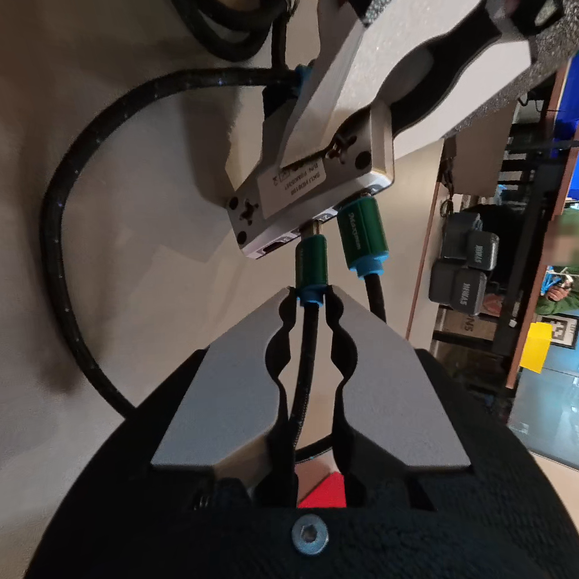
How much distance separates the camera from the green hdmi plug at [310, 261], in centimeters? 14.4 centimeters.
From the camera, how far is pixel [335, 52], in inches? 4.6 inches.
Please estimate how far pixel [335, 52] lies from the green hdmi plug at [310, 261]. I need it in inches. 3.0 inches.
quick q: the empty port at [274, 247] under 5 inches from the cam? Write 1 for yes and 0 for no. 0
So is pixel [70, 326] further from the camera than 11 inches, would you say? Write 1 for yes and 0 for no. 0
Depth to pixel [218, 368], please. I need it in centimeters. 8.9 centimeters.
